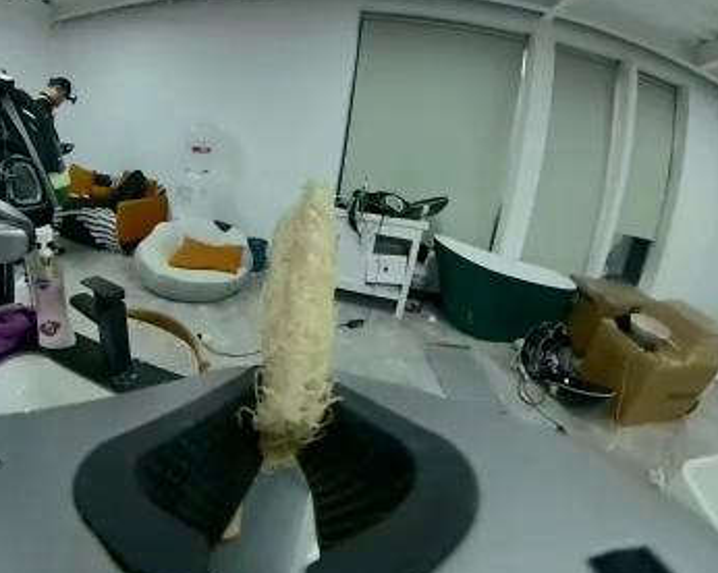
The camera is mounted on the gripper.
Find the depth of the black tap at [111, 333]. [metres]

It's roughly 0.45 metres from the lens.

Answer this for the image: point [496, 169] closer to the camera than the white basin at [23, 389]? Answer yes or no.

no

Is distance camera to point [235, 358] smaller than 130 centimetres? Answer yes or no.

no

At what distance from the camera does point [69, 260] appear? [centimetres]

216 centimetres or so.

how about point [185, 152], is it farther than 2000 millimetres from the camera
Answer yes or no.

yes

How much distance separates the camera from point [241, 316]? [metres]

It's 2.18 metres away.

